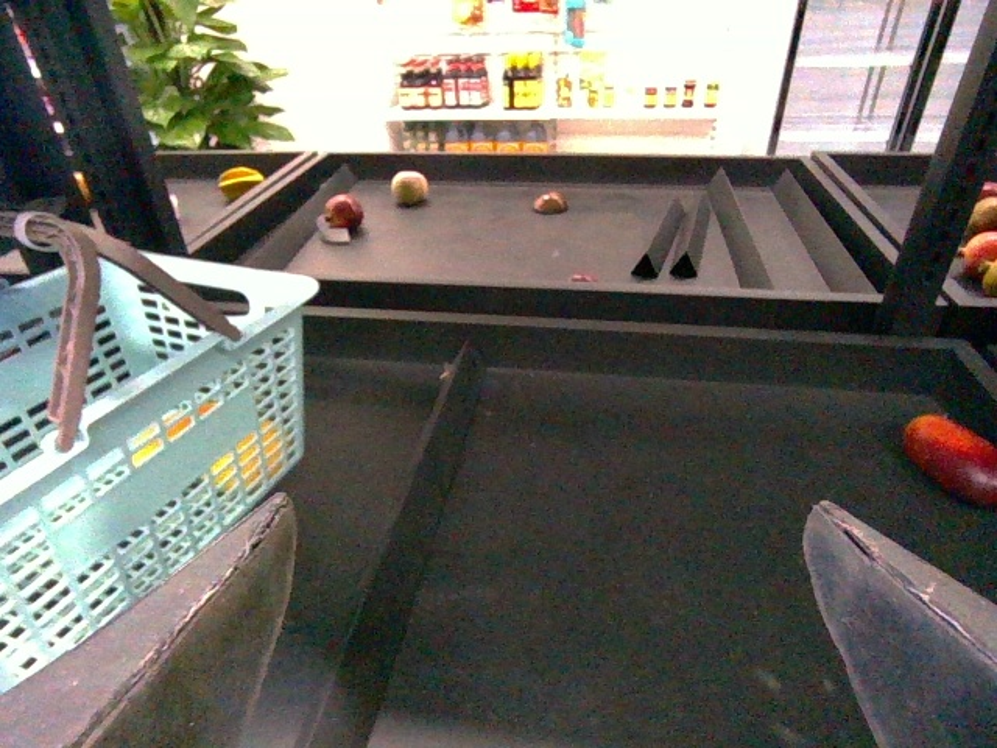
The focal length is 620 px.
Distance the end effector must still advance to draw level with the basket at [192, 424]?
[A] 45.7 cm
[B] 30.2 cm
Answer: B
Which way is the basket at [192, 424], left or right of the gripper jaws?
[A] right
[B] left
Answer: B
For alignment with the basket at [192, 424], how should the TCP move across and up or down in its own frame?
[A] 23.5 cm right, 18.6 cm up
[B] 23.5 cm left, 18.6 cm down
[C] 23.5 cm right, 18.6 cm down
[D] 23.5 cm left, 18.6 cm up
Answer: B
